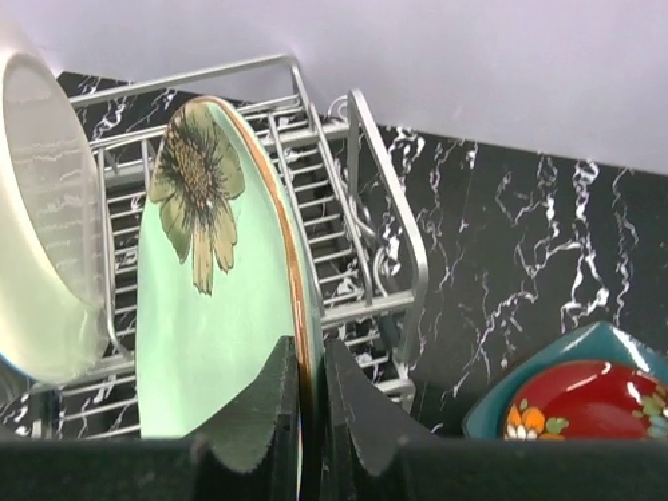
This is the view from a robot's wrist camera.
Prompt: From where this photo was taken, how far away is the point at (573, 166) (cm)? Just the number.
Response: 64

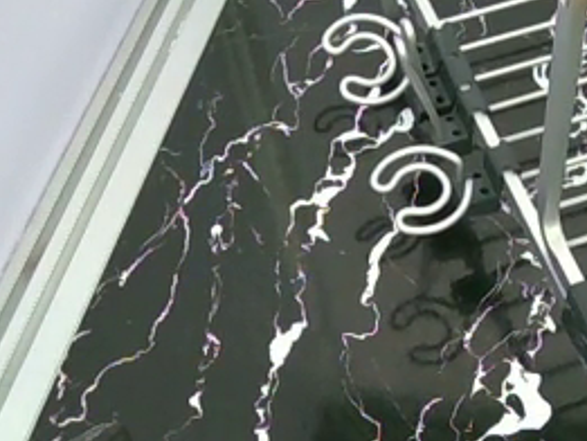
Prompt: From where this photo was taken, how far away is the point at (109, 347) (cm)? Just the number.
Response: 47

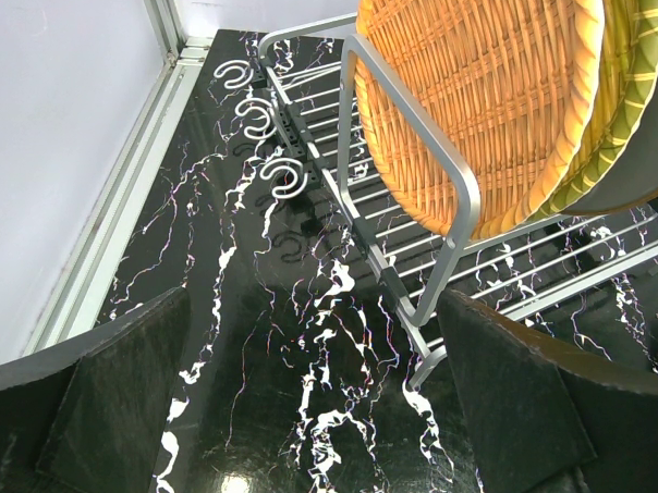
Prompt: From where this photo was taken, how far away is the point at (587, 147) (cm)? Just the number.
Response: 19

